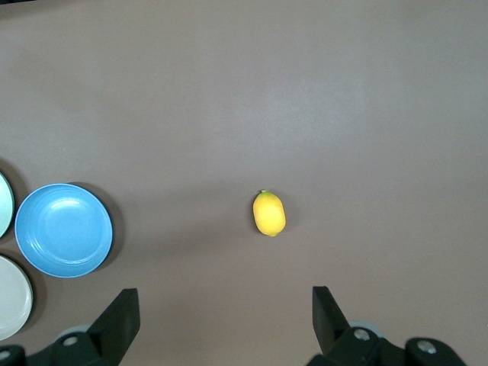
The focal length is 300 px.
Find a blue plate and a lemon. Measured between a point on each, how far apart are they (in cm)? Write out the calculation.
Blue plate: pixel (63, 225), depth ≈ 60.6 cm
Lemon: pixel (268, 210), depth ≈ 54.7 cm
Difference in the image plane ≈ 42.1 cm
Depth difference = 60.6 − 54.7 = 5.9 cm
Total distance = √(difference in the image plane² + depth difference²) = √(42.1² + 5.9²) = 42.5 cm
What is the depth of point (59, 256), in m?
0.613
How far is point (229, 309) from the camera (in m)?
0.637
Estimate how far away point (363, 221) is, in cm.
61.3
